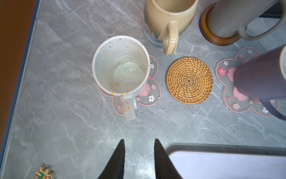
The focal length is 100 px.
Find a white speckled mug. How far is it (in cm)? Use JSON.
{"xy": [121, 66], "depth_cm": 24.6}
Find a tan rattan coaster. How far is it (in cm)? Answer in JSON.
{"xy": [189, 80], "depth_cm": 23.8}
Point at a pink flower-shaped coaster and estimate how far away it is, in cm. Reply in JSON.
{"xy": [152, 94], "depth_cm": 24.0}
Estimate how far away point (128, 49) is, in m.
0.187
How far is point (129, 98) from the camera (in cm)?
15.9
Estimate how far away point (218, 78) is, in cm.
23.9
